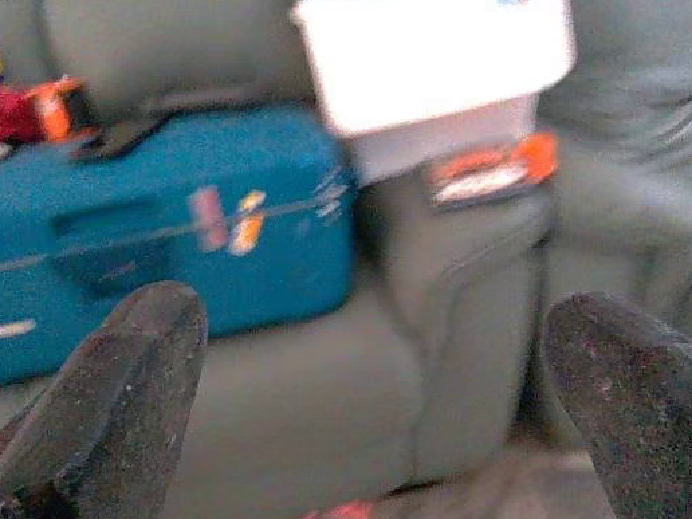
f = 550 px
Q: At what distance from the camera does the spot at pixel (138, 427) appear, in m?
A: around 0.068 meters
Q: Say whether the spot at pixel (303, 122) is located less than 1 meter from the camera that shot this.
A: yes
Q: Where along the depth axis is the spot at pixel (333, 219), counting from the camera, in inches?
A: around 28.9 inches
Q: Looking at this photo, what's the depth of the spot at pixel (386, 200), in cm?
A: around 88.5 centimeters
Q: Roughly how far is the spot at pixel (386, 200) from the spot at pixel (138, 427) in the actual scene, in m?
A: around 0.830 meters
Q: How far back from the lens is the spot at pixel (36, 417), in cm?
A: around 6.2 centimeters
